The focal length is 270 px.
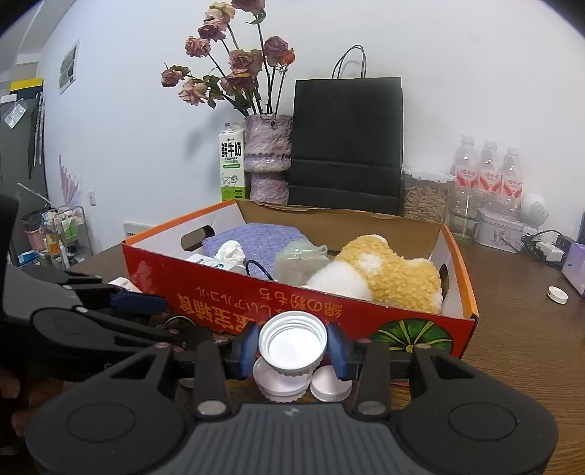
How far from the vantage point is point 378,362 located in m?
0.079

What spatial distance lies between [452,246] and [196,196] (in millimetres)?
894

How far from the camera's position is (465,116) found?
1.600 ft

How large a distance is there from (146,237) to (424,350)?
0.303m

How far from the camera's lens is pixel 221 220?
0.408m

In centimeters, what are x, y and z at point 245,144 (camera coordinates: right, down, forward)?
(-12.4, -31.1, 65.2)

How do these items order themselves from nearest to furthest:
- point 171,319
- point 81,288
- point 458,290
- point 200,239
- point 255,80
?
point 81,288, point 458,290, point 171,319, point 200,239, point 255,80

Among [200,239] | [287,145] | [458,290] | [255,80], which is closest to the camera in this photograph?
[458,290]

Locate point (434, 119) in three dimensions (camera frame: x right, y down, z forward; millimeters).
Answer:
(344, -353, 530)

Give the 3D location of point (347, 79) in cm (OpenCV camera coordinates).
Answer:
(12.1, -40.9, 49.5)

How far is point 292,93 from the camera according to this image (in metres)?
0.649

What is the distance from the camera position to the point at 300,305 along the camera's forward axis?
182 millimetres

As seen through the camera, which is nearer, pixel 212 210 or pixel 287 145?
pixel 212 210

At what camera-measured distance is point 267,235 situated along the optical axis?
0.368m

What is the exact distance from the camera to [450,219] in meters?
0.502

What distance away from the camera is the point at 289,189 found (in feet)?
2.119

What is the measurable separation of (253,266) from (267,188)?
1.321 feet

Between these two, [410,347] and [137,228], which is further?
[137,228]

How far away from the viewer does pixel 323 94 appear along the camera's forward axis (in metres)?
0.530

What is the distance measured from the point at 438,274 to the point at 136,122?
1260 millimetres

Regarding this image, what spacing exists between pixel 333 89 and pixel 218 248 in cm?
45.2

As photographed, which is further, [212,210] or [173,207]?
[173,207]

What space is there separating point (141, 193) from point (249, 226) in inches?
38.71
